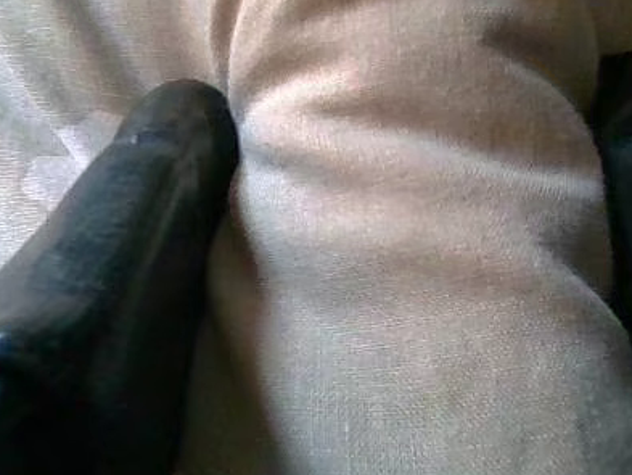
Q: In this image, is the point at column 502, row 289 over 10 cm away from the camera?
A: no
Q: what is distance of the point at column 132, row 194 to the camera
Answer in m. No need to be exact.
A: 0.07
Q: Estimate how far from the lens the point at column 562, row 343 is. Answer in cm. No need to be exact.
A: 6
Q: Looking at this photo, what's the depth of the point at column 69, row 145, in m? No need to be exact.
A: 0.10
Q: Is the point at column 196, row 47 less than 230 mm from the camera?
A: yes
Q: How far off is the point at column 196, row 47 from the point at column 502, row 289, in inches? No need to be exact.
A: 2
